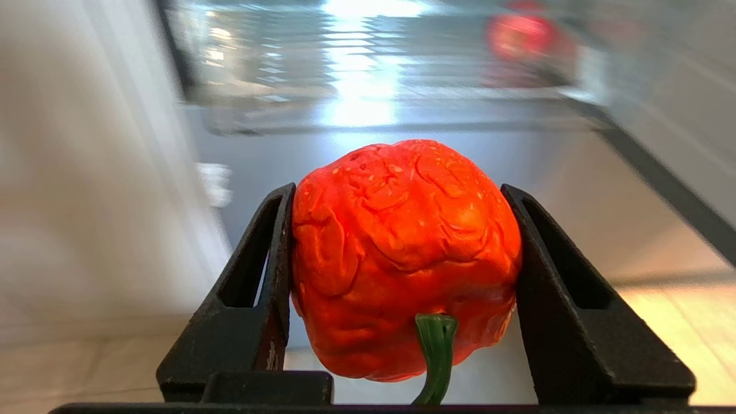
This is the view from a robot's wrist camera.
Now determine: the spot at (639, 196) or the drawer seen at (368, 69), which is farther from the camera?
spot at (639, 196)
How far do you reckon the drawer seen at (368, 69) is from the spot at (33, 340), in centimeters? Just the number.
120.4
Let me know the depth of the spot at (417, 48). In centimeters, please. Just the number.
49.7
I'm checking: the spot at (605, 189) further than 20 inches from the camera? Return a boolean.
True
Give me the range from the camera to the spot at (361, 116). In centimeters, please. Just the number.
56.1
